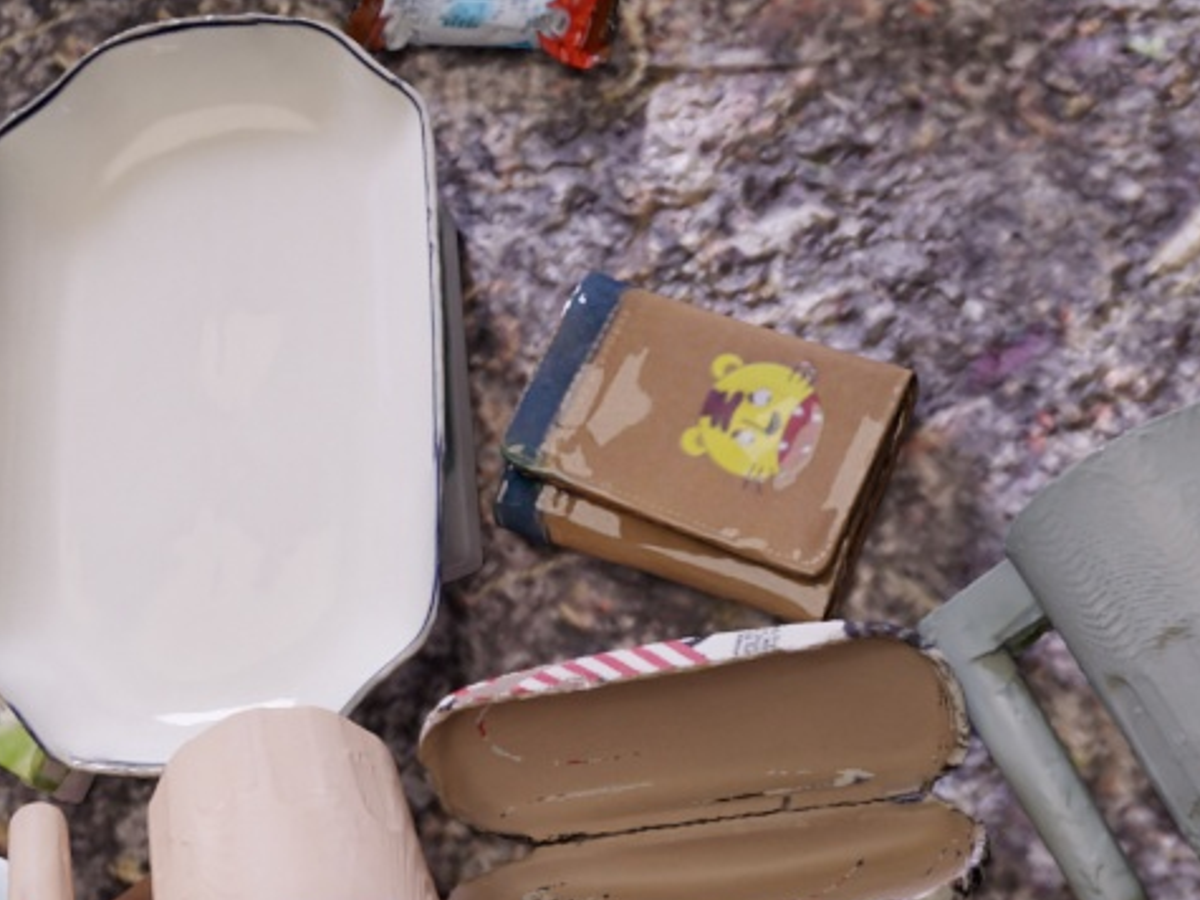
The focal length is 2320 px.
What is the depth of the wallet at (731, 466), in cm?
72.7
